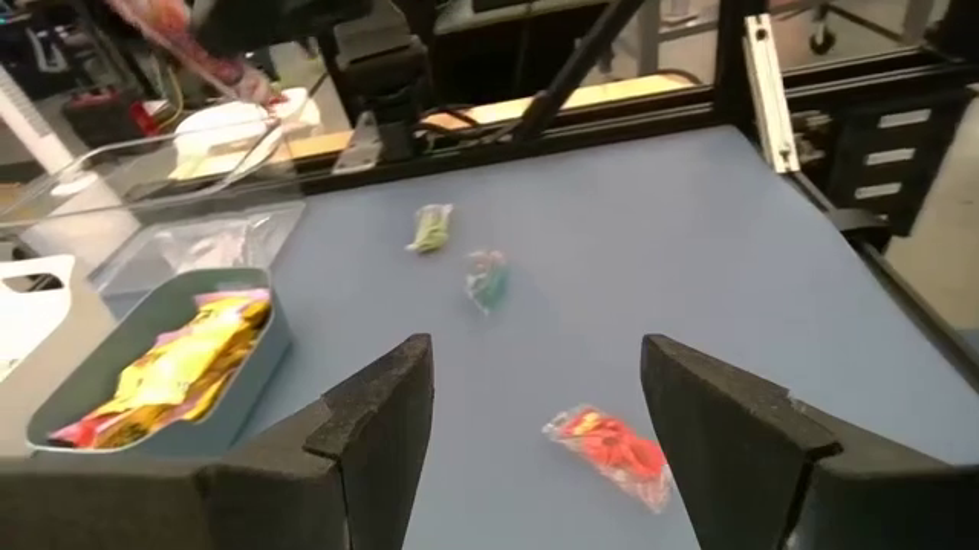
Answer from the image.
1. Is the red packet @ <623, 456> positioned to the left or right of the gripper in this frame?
Right.
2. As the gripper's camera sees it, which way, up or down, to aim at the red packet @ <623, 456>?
Down.
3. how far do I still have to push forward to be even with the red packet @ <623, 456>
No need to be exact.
12 centimetres.
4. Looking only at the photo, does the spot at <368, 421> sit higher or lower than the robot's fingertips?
Lower.
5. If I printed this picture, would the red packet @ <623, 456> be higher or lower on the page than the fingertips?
Lower.
